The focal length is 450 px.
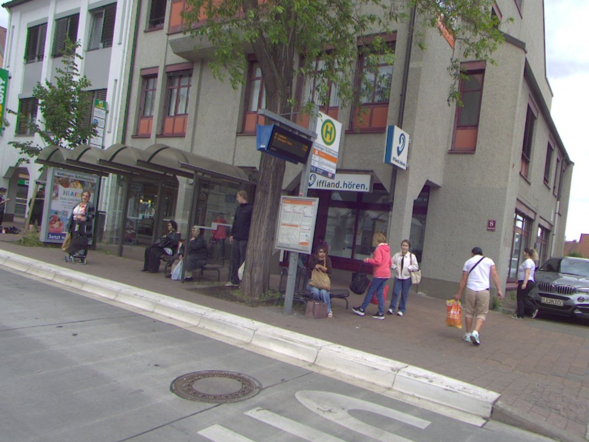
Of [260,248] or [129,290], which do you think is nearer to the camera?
[129,290]

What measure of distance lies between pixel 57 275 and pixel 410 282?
261 inches

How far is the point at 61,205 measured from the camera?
13.7m

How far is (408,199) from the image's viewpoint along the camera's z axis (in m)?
10.6

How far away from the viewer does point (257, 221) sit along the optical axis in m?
8.77

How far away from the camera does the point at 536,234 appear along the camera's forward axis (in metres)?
16.8

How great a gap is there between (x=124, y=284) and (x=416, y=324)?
17.3 feet

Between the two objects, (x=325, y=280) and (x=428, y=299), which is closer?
(x=325, y=280)

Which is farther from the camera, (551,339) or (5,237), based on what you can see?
(5,237)

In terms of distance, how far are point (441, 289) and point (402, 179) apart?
11.3ft

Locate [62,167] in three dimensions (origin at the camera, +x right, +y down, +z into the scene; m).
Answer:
(-6.44, -1.42, 13.66)

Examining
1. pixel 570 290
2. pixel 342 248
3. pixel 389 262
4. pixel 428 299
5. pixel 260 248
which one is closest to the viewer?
pixel 389 262

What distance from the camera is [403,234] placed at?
1054cm

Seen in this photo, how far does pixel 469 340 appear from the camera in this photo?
6.94 meters

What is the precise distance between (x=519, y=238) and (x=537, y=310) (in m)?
7.94

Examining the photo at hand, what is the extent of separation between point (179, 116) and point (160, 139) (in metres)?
1.07

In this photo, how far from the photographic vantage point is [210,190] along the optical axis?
21.7 meters

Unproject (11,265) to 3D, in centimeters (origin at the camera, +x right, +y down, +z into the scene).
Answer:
(-570, 89, 992)

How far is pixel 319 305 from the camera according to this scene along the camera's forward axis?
7561mm

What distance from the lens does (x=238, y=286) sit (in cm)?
999

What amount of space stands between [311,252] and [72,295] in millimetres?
3873

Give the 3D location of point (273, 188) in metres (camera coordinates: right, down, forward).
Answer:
(-0.38, -0.59, 8.66)

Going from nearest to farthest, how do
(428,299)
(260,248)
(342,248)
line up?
(260,248), (428,299), (342,248)
